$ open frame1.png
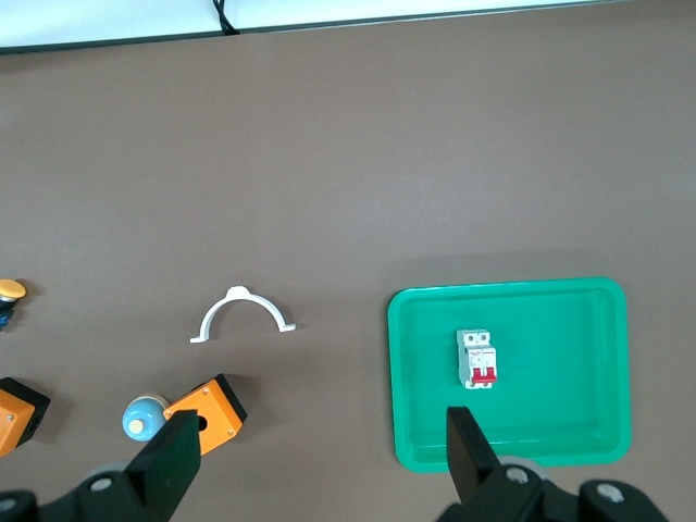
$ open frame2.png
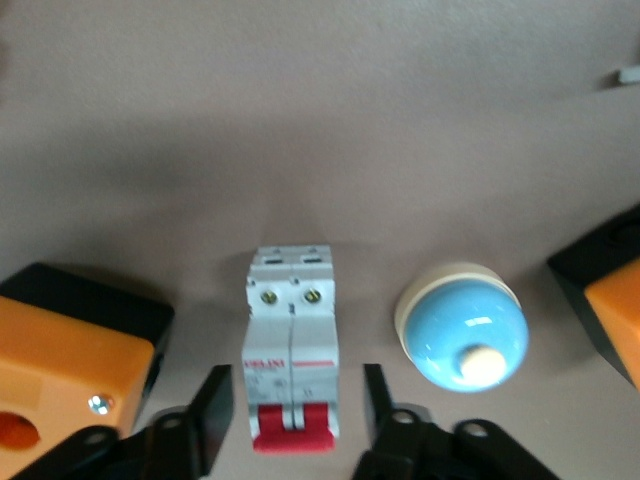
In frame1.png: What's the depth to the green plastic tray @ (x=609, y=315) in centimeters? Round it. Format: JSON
{"answer_cm": 59}
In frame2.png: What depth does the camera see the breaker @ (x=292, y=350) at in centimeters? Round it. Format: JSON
{"answer_cm": 15}
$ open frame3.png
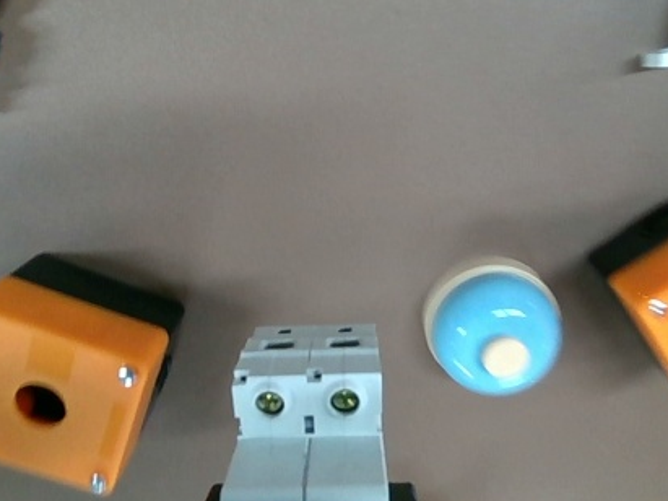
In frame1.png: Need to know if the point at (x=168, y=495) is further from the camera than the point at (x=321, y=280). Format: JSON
{"answer": false}
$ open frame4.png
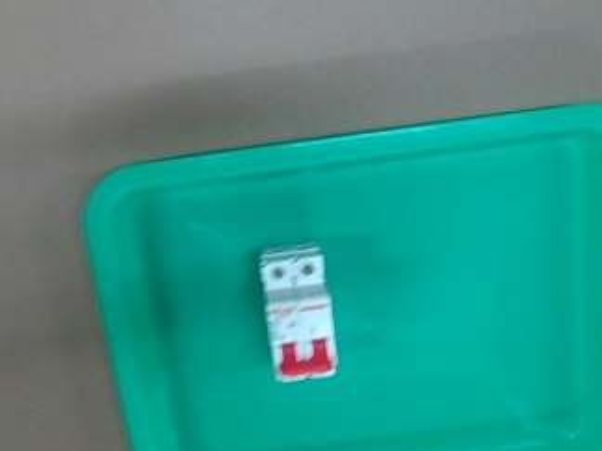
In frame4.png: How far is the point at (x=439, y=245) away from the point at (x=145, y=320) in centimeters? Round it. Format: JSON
{"answer_cm": 19}
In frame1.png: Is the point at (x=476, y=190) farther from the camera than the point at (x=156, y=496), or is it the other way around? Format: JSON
{"answer": "point at (x=476, y=190)"}
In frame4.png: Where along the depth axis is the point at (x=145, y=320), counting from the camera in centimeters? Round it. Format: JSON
{"answer_cm": 45}
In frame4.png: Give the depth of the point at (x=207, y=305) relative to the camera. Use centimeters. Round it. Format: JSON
{"answer_cm": 46}
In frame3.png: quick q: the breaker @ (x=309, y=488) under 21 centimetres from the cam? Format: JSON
{"answer": true}
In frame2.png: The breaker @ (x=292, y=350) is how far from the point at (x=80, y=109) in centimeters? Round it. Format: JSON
{"answer_cm": 14}
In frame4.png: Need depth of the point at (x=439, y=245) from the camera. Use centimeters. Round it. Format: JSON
{"answer_cm": 46}
